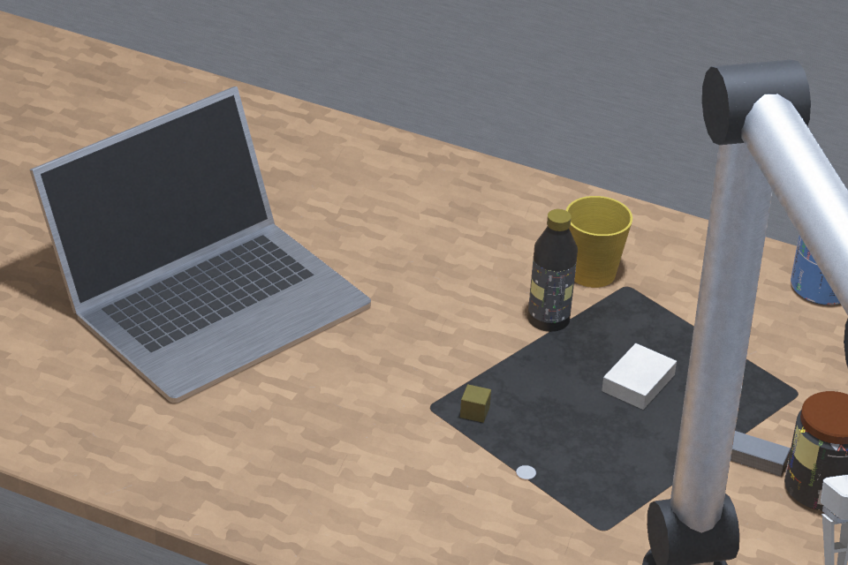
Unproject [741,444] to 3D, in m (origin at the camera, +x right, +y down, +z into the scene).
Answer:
(0.388, 0.198, 2.650)

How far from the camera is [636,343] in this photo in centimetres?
278.7

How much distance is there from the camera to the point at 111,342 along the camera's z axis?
2.762 metres

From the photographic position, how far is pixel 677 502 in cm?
238.1

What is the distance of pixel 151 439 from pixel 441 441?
35.3cm

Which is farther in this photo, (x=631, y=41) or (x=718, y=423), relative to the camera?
(x=631, y=41)

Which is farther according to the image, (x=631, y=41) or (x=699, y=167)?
(x=631, y=41)

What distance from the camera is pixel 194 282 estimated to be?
9.403ft

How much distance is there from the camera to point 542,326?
2.834 metres

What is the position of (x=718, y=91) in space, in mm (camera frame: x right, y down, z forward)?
(282, -183, 2078)

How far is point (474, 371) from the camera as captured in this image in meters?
2.769

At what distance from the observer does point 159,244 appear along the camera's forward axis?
2.870 metres

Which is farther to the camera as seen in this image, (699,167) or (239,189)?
(699,167)

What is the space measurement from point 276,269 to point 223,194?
127mm

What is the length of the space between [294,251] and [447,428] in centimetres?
39.2

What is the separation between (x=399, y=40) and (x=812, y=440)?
2.194m

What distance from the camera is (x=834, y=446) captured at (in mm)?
2528
